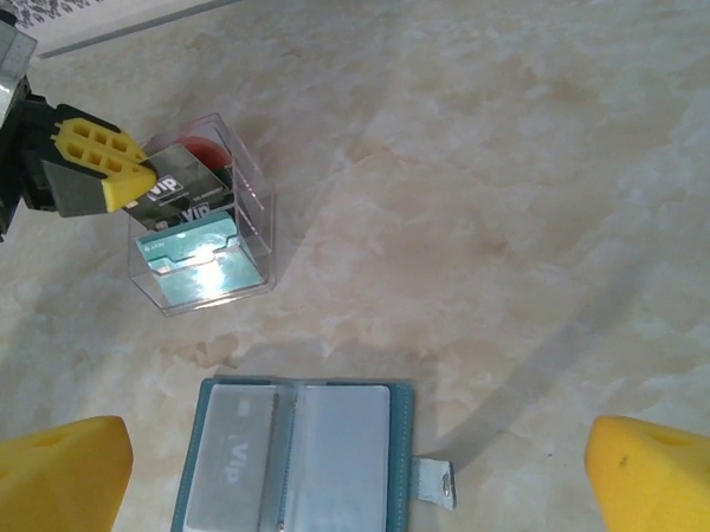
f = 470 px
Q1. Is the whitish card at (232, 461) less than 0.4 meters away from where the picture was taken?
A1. Yes.

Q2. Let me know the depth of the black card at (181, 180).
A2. Approximately 0.339 meters.

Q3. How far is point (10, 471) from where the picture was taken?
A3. Approximately 0.069 meters.

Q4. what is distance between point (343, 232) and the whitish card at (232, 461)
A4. Approximately 0.177 meters.

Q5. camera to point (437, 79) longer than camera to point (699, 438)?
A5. Yes.

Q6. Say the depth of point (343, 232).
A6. Approximately 0.357 meters.

